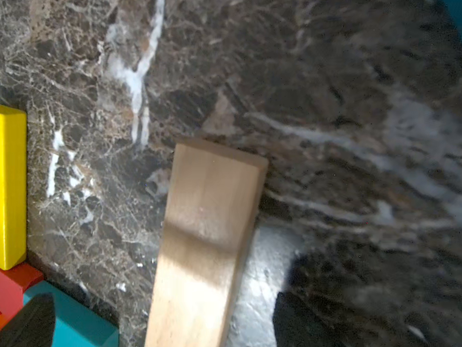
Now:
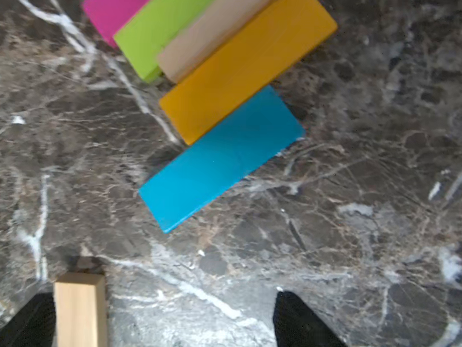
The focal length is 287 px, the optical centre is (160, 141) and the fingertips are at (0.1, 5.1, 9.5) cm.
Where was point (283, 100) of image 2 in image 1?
out of view
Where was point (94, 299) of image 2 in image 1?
[252, 185]
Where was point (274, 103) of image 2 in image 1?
out of view
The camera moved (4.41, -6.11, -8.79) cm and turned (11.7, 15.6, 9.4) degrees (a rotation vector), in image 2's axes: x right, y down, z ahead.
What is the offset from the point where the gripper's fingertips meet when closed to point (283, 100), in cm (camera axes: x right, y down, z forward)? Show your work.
Match in image 1: out of view, so can't triangulate
Estimated depth ~ 15.9 cm
Right of the camera = (x - centre x) * depth / focal length = (283 - 160) * 15.9 / 287 = 6.8 cm
Down from the camera = (y - centre y) * depth / focal length = (100 - 141) * 15.9 / 287 = -2.3 cm
Offset = (right, down, depth) - fingertips = (6.8, -2.3, 15.9) - (0.1, 5.1, 9.5) = (6.7, -7.4, 6.4) cm
If I closed now, would that point be between the fingertips? no
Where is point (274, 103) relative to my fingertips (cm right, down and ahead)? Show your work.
Match in image 1: out of view, so can't triangulate
Estimated depth ~ 14.7 cm
Right of the camera ~ 5.8 cm
Down from the camera ~ -1.8 cm
Offset = (right, down, depth) - fingertips = (5.8, -1.8, 14.7) - (0.1, 5.1, 9.5) = (5.7, -6.9, 5.2) cm
If I closed now, would that point be between the fingertips? no
